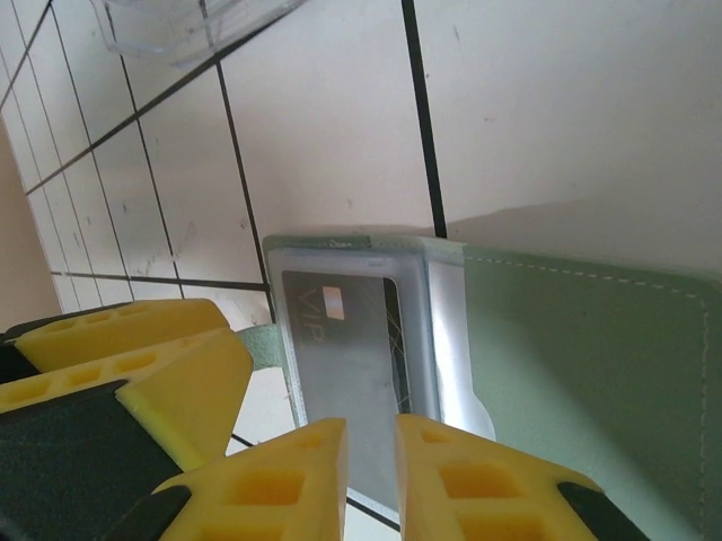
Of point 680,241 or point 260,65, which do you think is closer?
point 680,241

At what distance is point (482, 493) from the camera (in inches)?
2.83

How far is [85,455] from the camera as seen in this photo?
9.6 cm

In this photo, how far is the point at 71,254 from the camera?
0.458m

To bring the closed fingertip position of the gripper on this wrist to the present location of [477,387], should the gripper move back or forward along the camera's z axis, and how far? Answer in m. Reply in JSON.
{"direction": "forward", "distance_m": 0.035}

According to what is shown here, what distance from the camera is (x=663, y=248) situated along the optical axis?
0.091 meters

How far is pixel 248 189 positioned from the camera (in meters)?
0.193

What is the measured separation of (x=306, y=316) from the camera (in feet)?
0.535

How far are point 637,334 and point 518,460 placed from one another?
4.7cm

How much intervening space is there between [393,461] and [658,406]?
8.6 centimetres

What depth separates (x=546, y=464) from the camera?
0.068 metres

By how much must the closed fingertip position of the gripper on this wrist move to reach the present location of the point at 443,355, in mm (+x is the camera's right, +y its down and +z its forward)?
(23, -10, 41)

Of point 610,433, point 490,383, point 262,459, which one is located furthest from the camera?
point 490,383

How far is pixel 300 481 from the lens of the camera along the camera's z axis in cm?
6.8

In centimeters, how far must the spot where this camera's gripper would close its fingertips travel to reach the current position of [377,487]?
8.5

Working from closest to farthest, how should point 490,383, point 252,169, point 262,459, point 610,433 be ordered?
point 262,459, point 610,433, point 490,383, point 252,169

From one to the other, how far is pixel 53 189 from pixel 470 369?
47.9 cm

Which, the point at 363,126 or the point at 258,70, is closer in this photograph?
the point at 363,126

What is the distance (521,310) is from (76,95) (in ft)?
1.163

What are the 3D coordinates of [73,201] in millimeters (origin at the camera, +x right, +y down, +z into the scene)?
(-261, -67, 401)

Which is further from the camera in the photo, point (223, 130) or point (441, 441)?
point (223, 130)

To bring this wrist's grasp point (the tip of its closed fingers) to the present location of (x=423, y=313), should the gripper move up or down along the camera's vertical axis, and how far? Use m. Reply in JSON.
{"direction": "up", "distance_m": 0.023}

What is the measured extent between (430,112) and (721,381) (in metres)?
0.090

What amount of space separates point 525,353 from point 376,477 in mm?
81

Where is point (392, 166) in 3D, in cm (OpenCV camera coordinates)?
(0.9, -3.3, 13.5)

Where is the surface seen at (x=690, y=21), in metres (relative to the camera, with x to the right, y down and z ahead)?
(0.059, -0.045, 0.079)

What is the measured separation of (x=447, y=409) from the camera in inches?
5.45
